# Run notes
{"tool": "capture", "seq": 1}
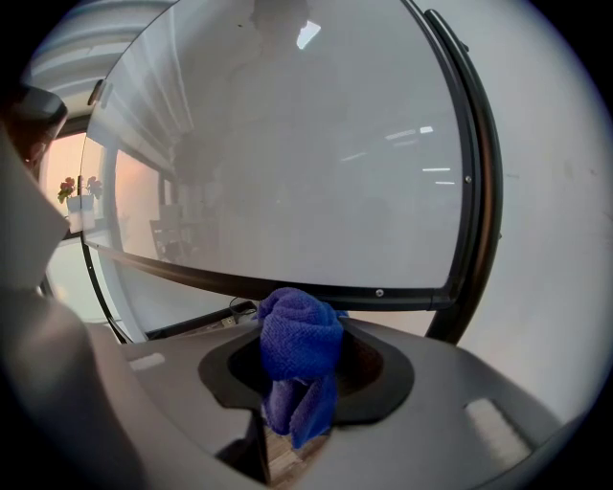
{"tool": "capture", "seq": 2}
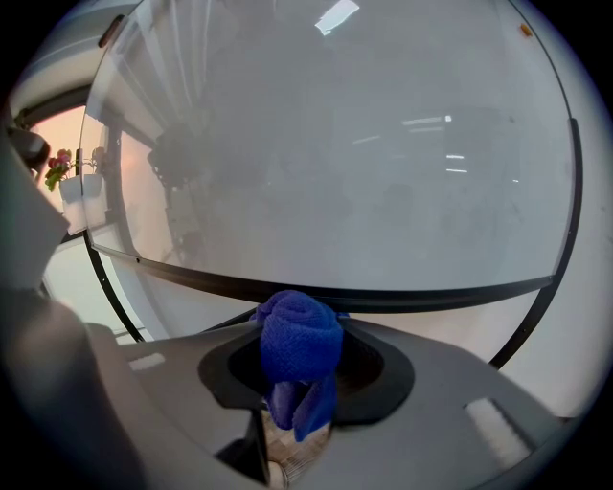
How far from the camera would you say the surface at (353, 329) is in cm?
8 centimetres
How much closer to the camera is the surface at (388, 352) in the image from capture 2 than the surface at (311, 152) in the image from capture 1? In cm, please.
4 centimetres
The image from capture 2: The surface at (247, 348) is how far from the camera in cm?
6 centimetres
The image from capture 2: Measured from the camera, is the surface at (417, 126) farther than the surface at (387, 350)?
yes
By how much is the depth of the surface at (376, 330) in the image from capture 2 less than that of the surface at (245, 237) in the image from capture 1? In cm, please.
5 centimetres
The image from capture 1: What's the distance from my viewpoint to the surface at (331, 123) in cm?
9 centimetres
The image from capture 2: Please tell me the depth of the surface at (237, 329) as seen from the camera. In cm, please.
7 centimetres
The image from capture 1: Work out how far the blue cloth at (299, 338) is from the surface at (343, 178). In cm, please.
11 centimetres
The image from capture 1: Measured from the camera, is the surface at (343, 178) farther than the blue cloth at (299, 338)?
yes
